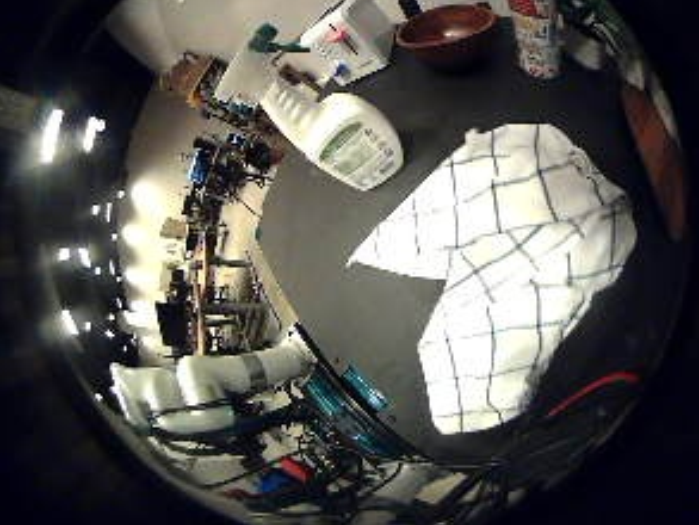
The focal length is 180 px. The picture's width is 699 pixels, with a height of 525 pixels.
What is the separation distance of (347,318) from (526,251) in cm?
26.2

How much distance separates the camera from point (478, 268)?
0.163m

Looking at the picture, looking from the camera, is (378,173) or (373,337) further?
(373,337)

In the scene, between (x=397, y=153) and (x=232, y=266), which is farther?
(x=232, y=266)

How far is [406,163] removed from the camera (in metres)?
0.238

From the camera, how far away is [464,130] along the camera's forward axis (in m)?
0.177

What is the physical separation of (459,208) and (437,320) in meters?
0.134

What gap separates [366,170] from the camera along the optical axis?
22.7 cm

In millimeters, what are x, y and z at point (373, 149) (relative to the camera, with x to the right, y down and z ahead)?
(29, -140, 194)

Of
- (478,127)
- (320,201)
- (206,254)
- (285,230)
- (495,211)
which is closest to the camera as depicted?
(495,211)

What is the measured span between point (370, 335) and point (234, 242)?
357.2 cm

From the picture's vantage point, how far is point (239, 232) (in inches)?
115.28

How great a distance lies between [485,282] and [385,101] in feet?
1.216

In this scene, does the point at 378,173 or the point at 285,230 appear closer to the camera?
the point at 378,173

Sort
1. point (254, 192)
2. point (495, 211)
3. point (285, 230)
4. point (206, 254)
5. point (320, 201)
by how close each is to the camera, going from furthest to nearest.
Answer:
point (254, 192) > point (206, 254) > point (285, 230) > point (320, 201) > point (495, 211)

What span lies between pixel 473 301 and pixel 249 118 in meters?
1.525

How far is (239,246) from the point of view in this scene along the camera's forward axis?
2.873 metres

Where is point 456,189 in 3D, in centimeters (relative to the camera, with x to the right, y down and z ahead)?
(12.8, -8.1, 17.8)

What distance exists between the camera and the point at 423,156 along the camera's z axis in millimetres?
220

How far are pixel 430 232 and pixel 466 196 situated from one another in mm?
62

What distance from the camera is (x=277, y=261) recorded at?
0.456 m

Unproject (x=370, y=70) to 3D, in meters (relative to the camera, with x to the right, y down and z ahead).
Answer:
(0.044, -0.454, 0.270)

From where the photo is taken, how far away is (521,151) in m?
0.112
